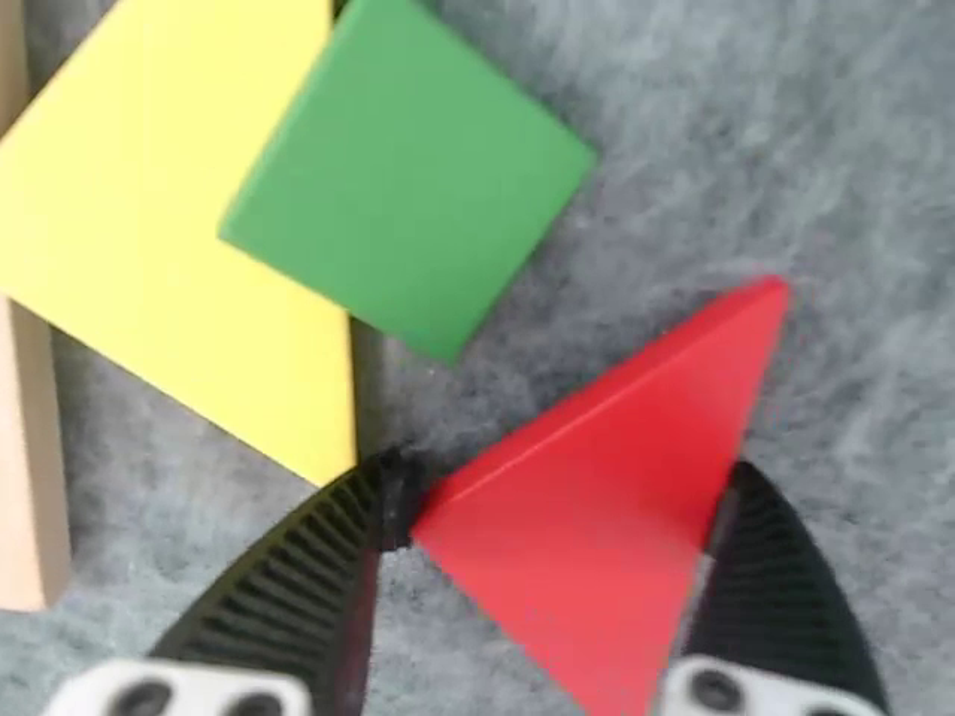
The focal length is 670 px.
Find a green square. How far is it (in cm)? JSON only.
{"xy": [411, 170], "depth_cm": 8.5}
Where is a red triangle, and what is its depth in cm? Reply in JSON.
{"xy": [597, 449], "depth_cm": 10.2}
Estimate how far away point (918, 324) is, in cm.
10.5
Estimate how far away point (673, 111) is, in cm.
9.3
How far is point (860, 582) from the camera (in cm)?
12.7
